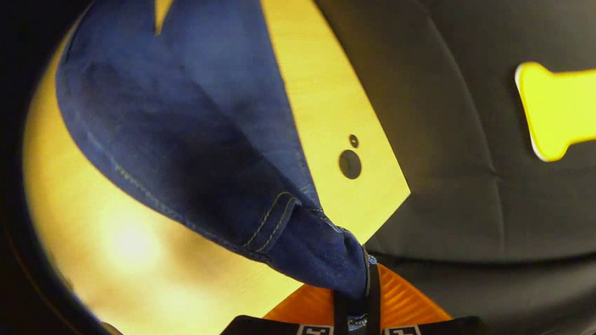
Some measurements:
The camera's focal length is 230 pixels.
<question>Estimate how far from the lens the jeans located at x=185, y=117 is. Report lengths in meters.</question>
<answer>0.219 meters.</answer>
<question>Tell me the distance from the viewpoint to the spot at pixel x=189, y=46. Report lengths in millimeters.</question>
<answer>233 millimeters.</answer>
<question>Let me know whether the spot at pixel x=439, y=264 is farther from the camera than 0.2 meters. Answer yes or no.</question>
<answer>Yes.</answer>
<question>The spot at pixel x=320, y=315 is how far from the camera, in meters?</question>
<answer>0.074 meters.</answer>
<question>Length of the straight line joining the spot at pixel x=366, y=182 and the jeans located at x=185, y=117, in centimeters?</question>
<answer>33.0 centimeters.</answer>
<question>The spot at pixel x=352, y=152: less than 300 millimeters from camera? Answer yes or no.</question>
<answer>No.</answer>
